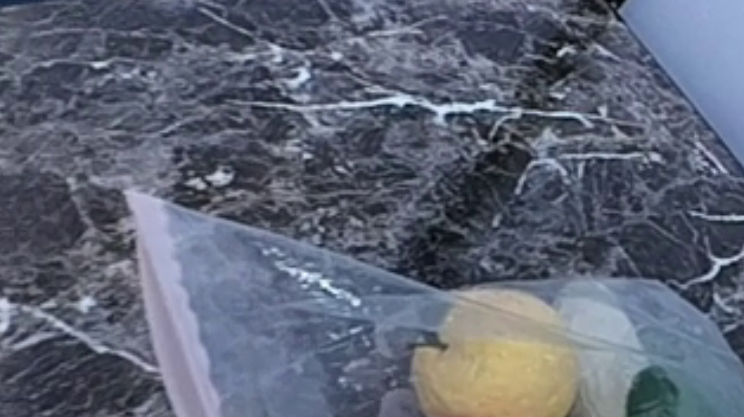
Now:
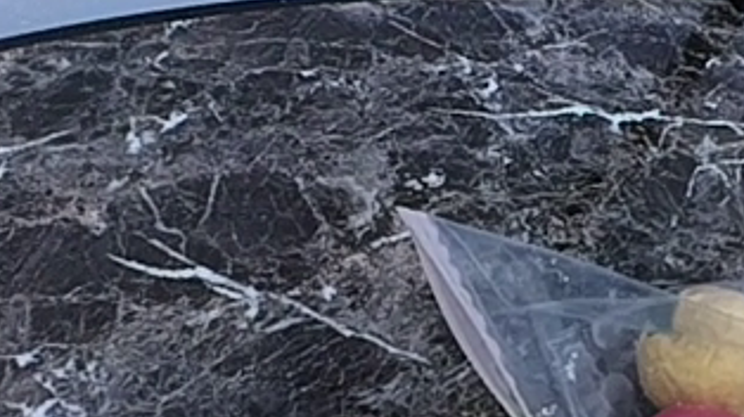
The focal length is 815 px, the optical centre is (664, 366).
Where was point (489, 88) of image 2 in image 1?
[299, 78]
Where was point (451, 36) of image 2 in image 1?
[266, 24]
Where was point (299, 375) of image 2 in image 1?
[44, 397]
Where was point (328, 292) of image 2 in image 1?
[85, 304]
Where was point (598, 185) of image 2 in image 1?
[410, 182]
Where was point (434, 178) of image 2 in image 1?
[220, 176]
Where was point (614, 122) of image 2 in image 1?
[440, 113]
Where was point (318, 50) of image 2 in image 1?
[116, 41]
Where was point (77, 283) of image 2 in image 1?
out of view
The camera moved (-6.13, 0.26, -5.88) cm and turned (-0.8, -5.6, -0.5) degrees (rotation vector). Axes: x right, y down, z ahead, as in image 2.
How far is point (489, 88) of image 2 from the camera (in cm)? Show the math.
Same point in image 1: (299, 78)
Lens distortion: too large to triangulate
Depth by eye: about 52.4 cm
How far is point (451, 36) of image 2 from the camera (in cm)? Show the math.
Same point in image 1: (266, 24)
Lens distortion: too large to triangulate
Depth by eye: about 53.3 cm
